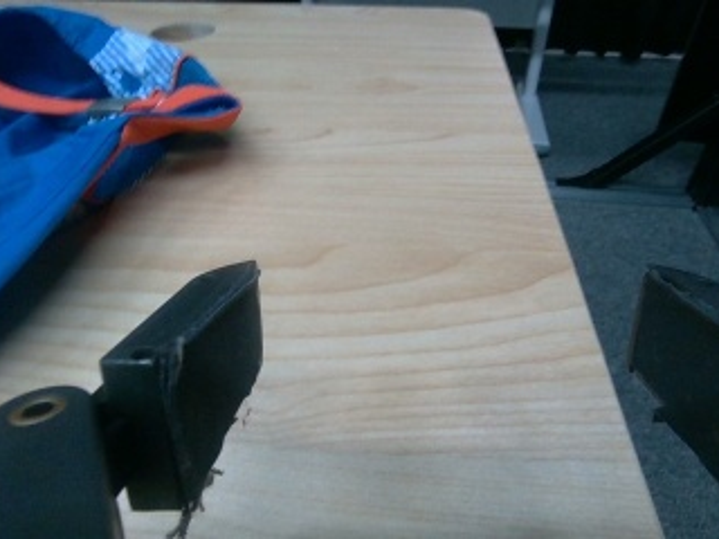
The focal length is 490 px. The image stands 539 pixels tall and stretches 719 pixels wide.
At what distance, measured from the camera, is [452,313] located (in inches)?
6.55

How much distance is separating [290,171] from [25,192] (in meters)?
0.105

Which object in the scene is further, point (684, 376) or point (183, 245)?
point (183, 245)

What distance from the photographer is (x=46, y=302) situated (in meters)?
0.178

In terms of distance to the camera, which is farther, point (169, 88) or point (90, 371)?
point (169, 88)

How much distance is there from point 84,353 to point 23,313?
33 millimetres

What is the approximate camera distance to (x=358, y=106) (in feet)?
0.956

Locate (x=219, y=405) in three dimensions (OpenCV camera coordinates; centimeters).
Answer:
(-2.2, 2.2, 7.9)

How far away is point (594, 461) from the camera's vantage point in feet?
0.409

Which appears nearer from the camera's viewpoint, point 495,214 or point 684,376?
point 684,376

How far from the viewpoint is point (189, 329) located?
0.071 m

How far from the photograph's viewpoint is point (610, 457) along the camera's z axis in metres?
0.125

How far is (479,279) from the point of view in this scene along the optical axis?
0.178 m

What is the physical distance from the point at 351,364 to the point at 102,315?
0.088m

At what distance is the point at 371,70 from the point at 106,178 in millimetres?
190

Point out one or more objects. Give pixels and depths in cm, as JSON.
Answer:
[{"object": "grey floor", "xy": [641, 245], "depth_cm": 108.3}, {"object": "cap", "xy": [23, 169], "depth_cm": 19.5}]

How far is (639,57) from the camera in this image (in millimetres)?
1940

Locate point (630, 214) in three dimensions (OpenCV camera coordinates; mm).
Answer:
(679, -139, 1173)
